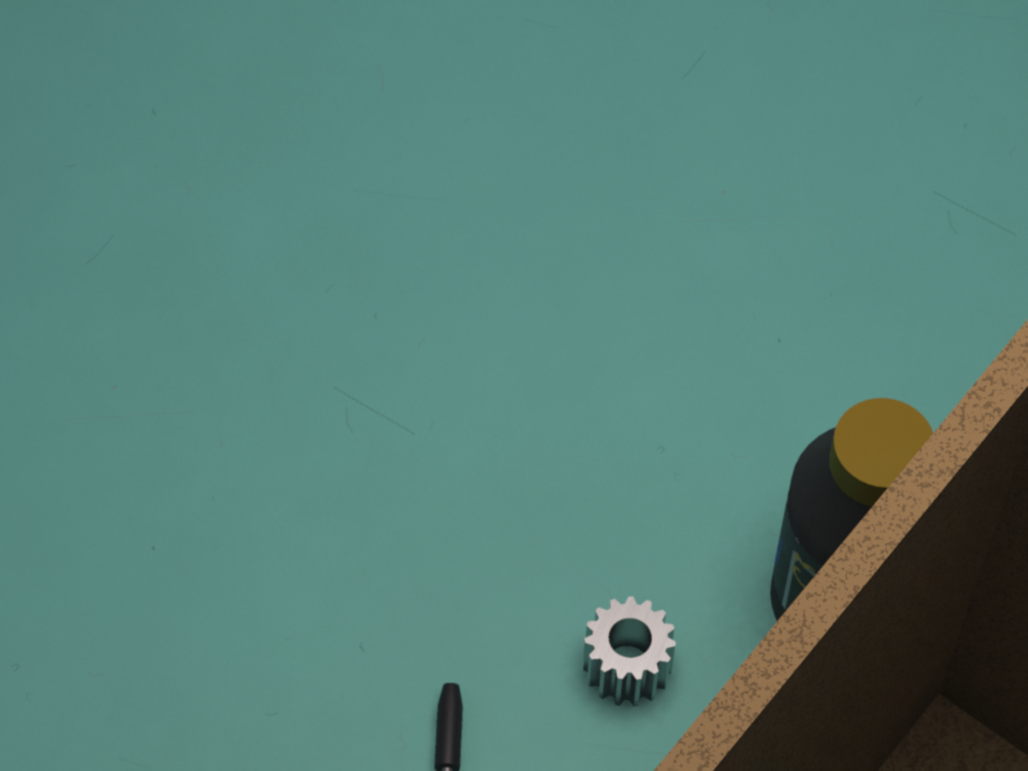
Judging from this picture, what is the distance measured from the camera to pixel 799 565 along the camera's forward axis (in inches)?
34.85

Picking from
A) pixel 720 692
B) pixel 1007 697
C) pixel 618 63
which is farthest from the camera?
pixel 618 63

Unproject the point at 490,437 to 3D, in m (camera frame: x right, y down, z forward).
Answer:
(-0.008, 0.017, 0.965)

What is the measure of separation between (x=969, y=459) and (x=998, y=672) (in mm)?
180

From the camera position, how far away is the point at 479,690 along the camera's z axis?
919 millimetres

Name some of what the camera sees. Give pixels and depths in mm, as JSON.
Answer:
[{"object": "gear", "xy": [631, 633], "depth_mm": 918}]

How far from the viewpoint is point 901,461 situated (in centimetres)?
84.1

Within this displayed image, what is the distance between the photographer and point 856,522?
854 millimetres

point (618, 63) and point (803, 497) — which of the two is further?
point (618, 63)

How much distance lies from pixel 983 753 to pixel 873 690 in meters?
0.120

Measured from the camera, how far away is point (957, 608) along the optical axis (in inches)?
33.20

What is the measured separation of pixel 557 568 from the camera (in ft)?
3.086

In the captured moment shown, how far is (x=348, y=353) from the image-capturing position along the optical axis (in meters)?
0.980

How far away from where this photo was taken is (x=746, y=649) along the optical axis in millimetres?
927

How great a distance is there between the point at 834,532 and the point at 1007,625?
0.190ft

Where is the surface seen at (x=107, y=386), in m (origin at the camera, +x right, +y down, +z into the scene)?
(-0.138, 0.000, 0.973)

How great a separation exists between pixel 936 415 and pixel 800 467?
11.3 centimetres
